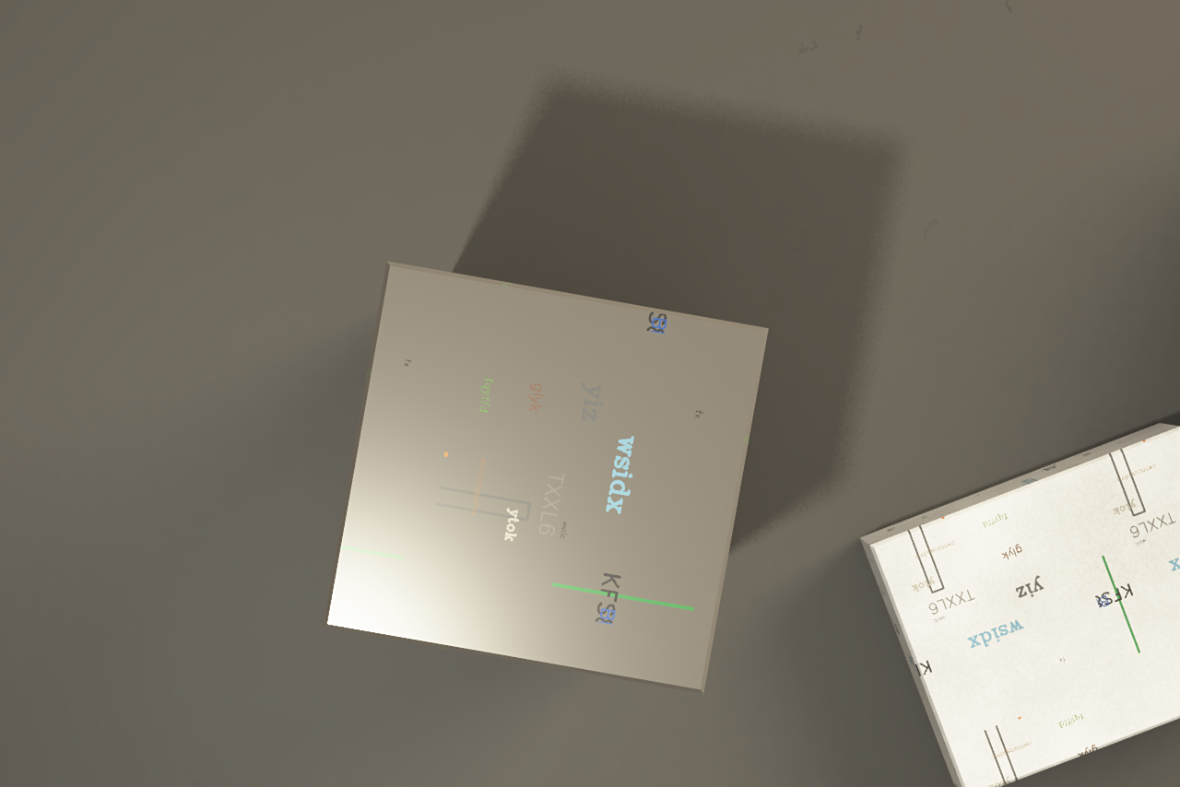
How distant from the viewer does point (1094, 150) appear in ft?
2.358

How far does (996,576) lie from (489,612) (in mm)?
221

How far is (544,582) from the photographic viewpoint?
510mm

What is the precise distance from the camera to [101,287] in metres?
0.720

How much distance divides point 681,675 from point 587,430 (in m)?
0.049

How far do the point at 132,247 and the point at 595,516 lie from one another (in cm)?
25.0

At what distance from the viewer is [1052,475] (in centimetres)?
69.4

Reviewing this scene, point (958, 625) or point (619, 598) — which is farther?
point (958, 625)

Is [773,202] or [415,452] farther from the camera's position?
[773,202]

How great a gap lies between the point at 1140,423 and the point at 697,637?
9.74 inches

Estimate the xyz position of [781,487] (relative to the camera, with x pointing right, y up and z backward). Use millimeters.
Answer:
(51, -25, -721)

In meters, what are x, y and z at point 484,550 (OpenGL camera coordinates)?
(-0.020, -0.029, -0.510)

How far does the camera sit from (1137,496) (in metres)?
0.693

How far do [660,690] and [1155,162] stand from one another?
0.628 feet

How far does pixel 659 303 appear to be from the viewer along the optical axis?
2.361ft

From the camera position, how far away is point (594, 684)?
72.2 cm

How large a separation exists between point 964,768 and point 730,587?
0.078 meters

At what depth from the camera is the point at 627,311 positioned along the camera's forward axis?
20.04 inches

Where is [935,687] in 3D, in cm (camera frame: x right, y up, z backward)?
(8.8, -7.5, -69.5)

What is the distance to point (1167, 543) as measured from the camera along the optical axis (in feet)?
2.276
